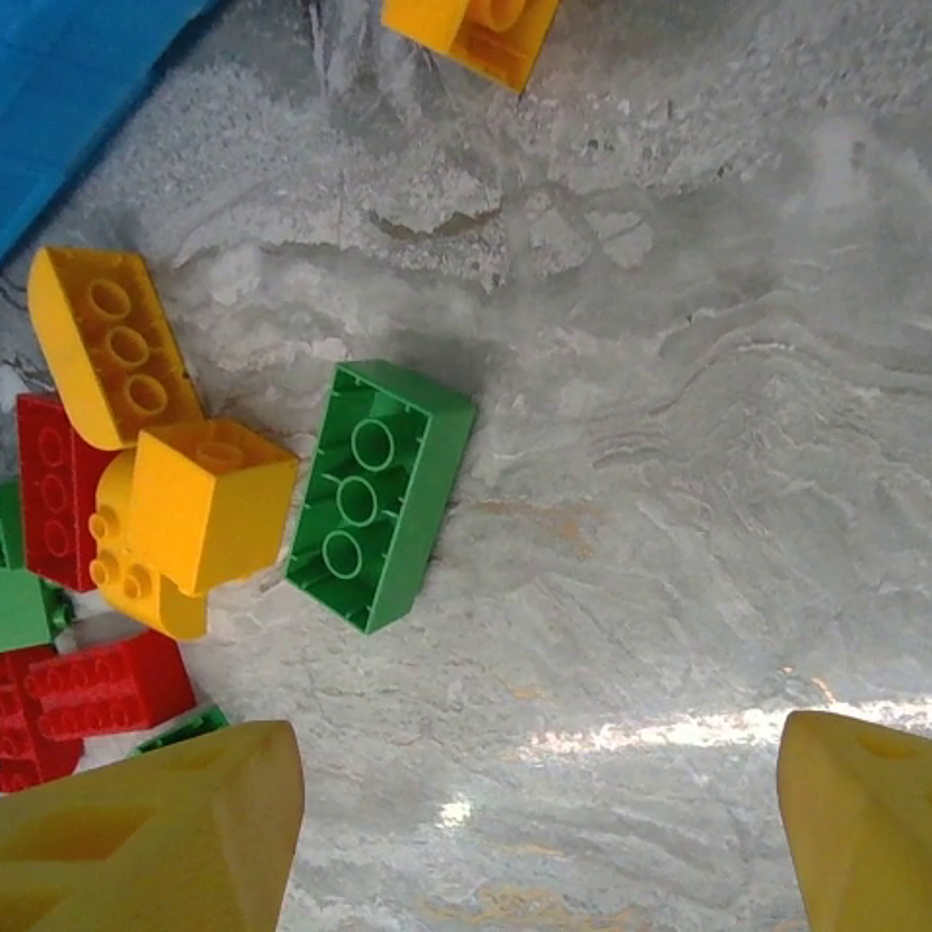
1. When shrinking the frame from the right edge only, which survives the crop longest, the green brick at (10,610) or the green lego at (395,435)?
the green brick
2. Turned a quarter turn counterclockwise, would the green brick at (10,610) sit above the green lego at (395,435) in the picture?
no
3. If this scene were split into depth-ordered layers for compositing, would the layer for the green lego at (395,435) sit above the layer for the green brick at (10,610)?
yes
